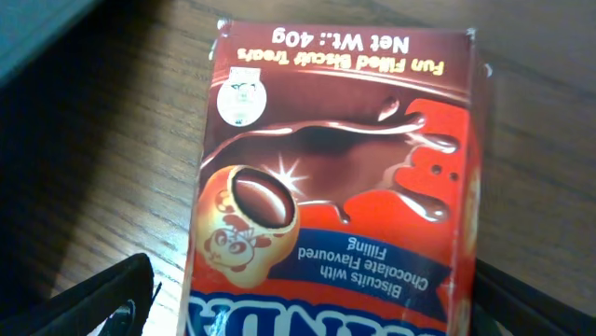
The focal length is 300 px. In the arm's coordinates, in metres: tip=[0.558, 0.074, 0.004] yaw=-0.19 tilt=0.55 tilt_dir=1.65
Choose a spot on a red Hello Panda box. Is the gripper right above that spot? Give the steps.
Red Hello Panda box: pixel (331, 246)
Spot straight below the gripper: (294, 277)
Offset right in the picture: about 0.013 m
Offset up in the picture: about 0.016 m
Picture right, in the arm's axes = (cos(yaw), sin(yaw)) = (cos(-0.19), sin(-0.19)) = (0.982, -0.189)
Picture up, in the arm's axes = (-sin(yaw), cos(yaw)) = (0.189, 0.982)
Move = offset right * picture right + offset up * picture up = 0.013 * (0.982, -0.189) + 0.016 * (0.189, 0.982) = (0.016, 0.013) m
New position = tip + move = (0.558, 0.074) + (0.016, 0.013) = (0.574, 0.087) m
Length of the move = sqrt(0.016^2 + 0.013^2) = 0.021 m
Lined up (within 0.02 m)? 0.021 >= 0.02, so no
